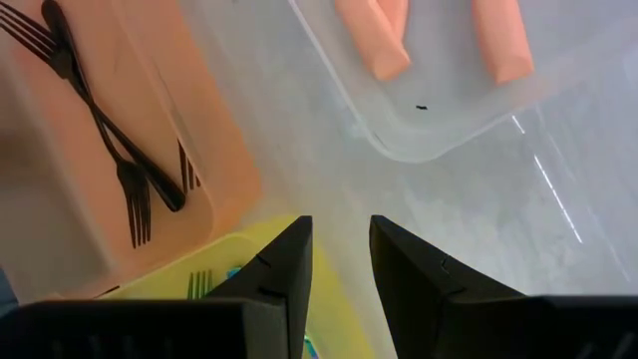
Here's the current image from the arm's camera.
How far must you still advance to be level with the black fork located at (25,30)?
195 mm.
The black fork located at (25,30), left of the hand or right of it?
Left.
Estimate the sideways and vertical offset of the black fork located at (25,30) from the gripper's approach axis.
252 mm left and 76 mm up.
